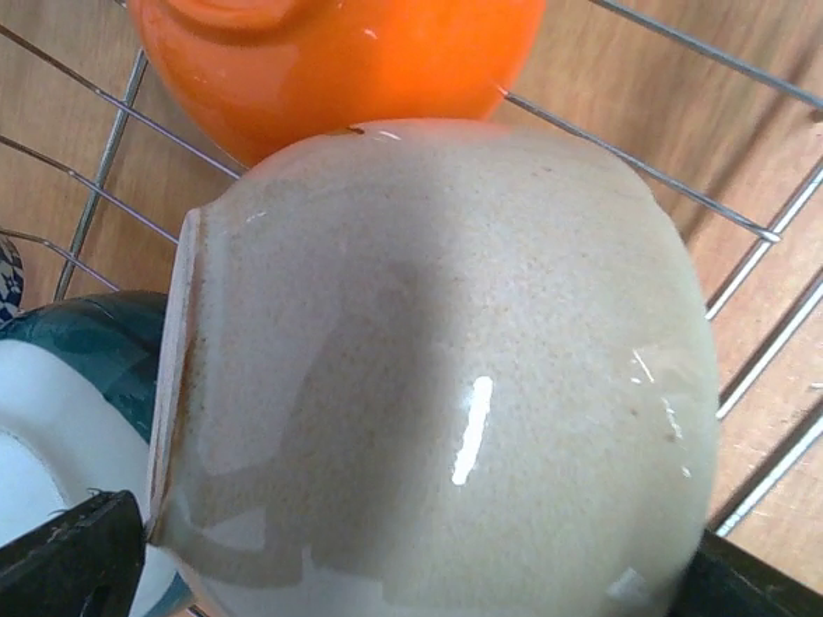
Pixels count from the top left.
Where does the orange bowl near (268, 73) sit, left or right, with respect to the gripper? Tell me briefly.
Easy: left.

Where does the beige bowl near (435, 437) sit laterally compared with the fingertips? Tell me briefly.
Around 0.8 cm right.

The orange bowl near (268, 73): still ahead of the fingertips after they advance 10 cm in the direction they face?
no

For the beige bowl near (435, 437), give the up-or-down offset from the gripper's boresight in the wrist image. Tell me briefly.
A correction of 3.1 cm up.

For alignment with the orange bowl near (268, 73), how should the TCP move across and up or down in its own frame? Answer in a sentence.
It's 2.5 cm left and 7.1 cm up in the gripper's frame.

